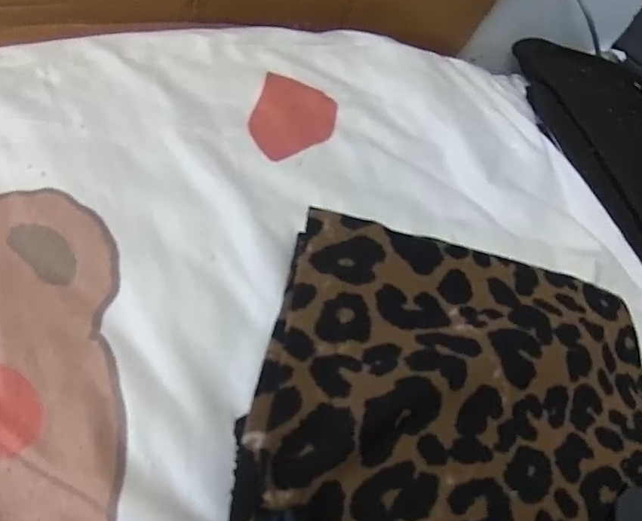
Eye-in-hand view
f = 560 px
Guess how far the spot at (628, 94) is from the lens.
450 mm
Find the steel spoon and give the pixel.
I can't answer that: there isn't a steel spoon in the photo.
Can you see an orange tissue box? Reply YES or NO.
NO
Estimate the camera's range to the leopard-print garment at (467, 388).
205 mm
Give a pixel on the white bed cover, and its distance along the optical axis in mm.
(165, 109), 278 mm
